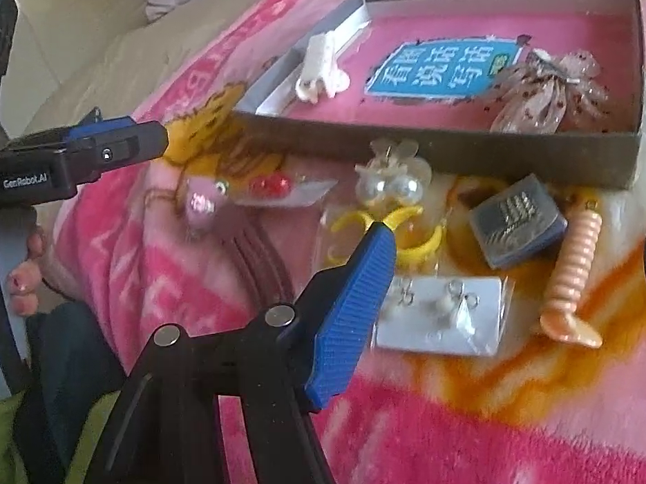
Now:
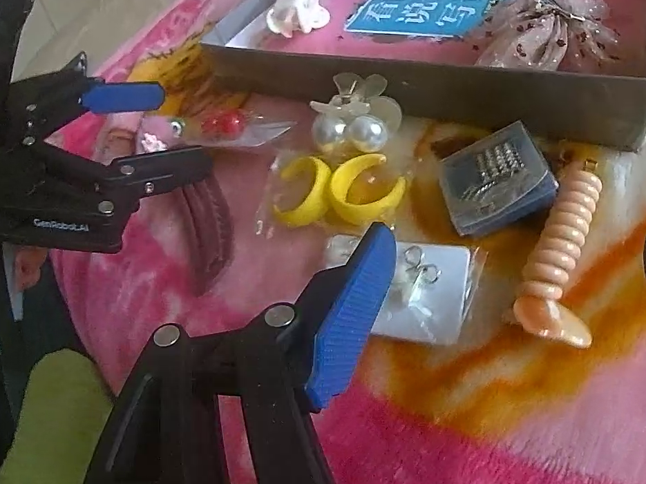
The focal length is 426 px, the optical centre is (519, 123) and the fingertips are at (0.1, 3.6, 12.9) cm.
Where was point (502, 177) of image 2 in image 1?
[522, 220]
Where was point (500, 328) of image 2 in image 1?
[530, 339]
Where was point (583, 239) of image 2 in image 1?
[589, 264]
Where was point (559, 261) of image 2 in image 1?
[572, 283]
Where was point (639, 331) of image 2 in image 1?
[639, 332]
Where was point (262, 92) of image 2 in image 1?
[297, 153]
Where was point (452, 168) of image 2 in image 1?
[480, 215]
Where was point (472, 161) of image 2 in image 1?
[497, 208]
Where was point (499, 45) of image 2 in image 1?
[509, 109]
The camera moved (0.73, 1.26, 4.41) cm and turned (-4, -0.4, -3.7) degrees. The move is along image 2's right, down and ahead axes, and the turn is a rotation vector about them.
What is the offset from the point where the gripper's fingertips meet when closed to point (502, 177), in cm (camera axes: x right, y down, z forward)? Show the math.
In image 1: (522, 220)
Lens distortion: small
Corrected for the turn = (522, 220) rotated by (4, 0.4, 3.7) degrees = (520, 189)
Shift in x = 520 - 502 = 18 px
Pixels from centre = 520 - 519 = 1 px
Depth = (focal length × move right - pixels from centre × move ahead) / shift = (426 × 0.73 - 1 × 4.41) / 18 = (310.98 - 4.41) / 18 = 306.57 / 18 = 17.0 cm
Right of the camera = (x - centre x) × depth / focal length = (502 - 519) × 17.0 / 426 = -0.7 cm
Down from the camera = (y - centre y) × depth / focal length = (177 - 123) × 17.0 / 426 = 2.2 cm
From the fingertips = (right, down, depth) - fingertips = (-0.7, 2.2, 17.0) - (0.1, 3.6, 12.9) = (-0.8, -1.4, 4.1) cm
Between the fingers? no
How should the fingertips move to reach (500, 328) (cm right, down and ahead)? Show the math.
In image 1: (530, 339)
Lens distortion: too large to triangulate
Estimated depth ≈ 14.7 cm
Right of the camera ≈ -0.7 cm
Down from the camera ≈ 7.7 cm
From the fingertips = (right, down, depth) - fingertips = (-0.7, 7.7, 14.7) - (0.1, 3.6, 12.9) = (-0.8, 4.1, 1.8) cm
Between the fingers? no
